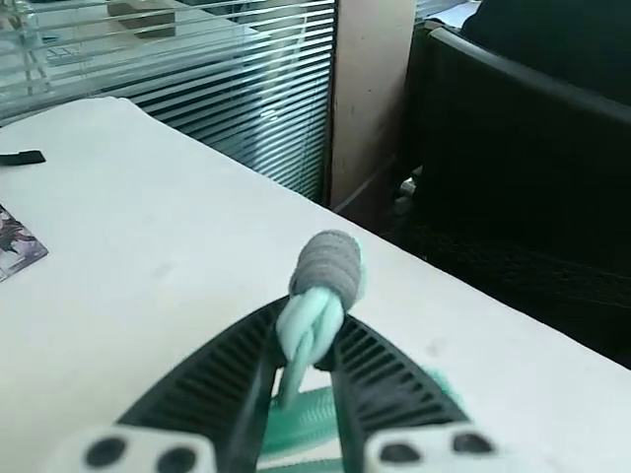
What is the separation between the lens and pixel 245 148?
999mm

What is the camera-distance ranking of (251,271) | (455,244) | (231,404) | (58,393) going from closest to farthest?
(231,404), (58,393), (251,271), (455,244)

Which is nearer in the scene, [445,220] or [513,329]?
[513,329]

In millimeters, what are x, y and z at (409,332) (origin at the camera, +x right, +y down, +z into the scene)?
(77, 87, 400)

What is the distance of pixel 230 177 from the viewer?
1.821ft

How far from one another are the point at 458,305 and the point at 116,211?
14.53 inches

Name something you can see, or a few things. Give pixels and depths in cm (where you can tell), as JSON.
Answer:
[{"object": "mint zipper pull cord", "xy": [301, 331]}, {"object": "card", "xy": [15, 246], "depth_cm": 41.1}]

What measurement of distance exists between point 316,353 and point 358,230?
393mm

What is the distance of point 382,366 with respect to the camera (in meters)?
0.104

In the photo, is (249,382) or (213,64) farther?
(213,64)

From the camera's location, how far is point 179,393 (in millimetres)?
91

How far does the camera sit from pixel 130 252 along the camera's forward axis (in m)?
0.436

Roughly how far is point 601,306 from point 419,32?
35.88 inches

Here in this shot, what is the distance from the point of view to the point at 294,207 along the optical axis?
1.720ft

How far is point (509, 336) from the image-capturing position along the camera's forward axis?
410 mm

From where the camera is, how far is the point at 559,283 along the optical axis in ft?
1.947

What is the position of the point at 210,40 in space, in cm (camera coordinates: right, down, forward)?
(-21.2, -36.5, 83.1)

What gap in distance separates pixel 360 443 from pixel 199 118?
874 mm
